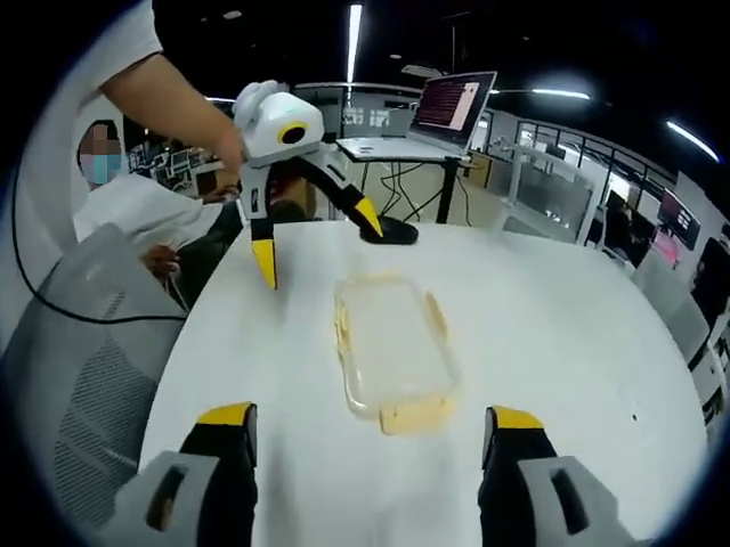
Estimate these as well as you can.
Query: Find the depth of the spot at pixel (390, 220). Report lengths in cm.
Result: 40.1 centimetres
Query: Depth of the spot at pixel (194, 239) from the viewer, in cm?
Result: 57.8 centimetres
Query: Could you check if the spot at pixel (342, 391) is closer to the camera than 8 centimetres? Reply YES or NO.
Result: NO
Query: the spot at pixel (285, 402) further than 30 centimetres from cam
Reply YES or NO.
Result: NO
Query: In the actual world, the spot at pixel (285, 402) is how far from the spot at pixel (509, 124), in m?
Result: 5.979 metres
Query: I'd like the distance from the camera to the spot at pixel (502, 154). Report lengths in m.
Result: 3.683 metres
